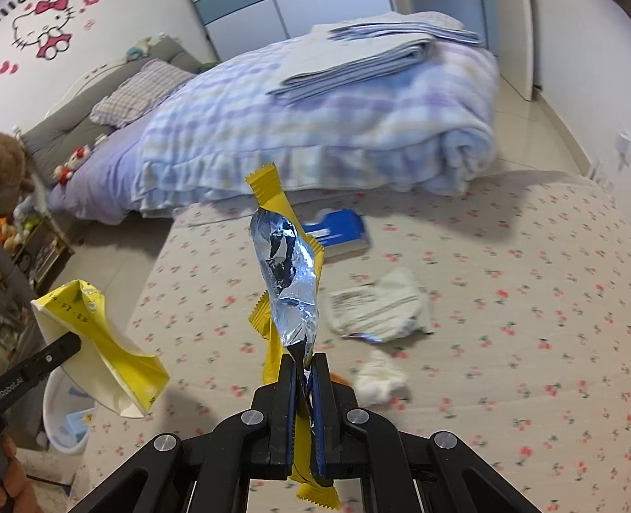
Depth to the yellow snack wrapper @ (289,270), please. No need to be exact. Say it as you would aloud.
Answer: Twelve centimetres
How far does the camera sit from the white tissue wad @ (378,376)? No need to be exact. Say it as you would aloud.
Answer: Twenty-one centimetres
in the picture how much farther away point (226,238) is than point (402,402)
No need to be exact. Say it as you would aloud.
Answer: Nineteen centimetres
